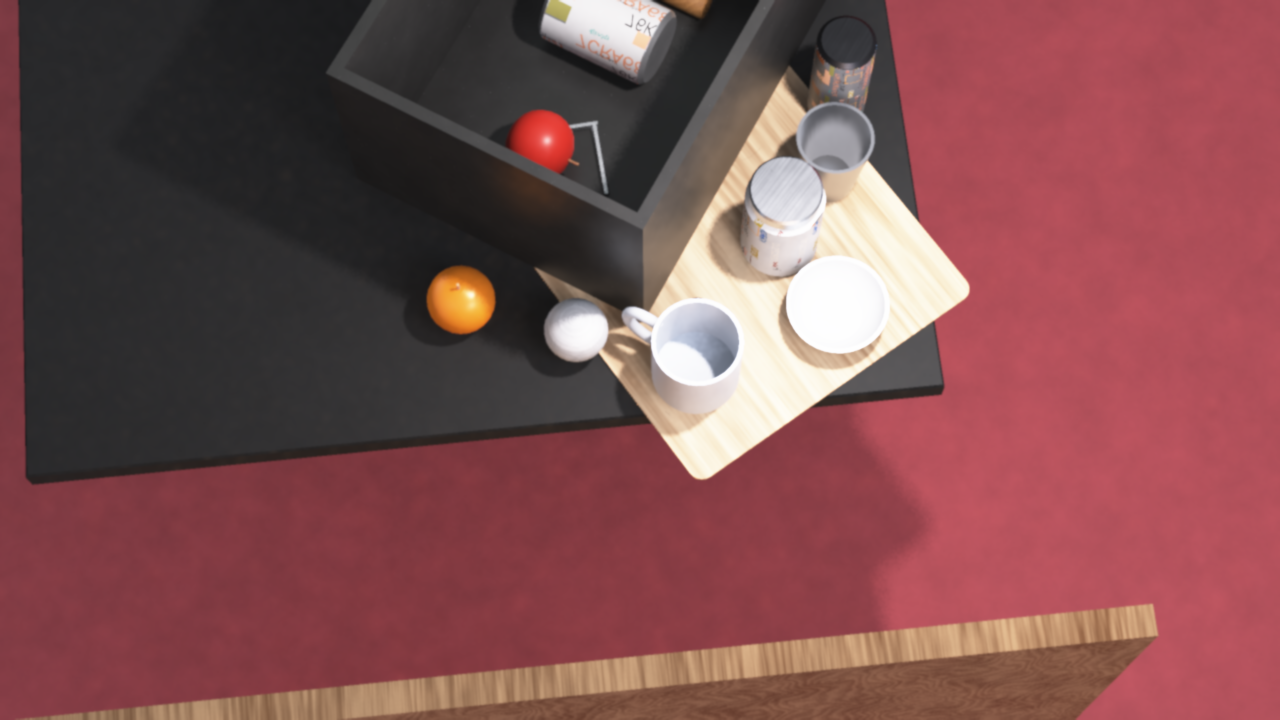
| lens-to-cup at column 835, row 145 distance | 2.1 m |
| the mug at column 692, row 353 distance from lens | 2.1 m |
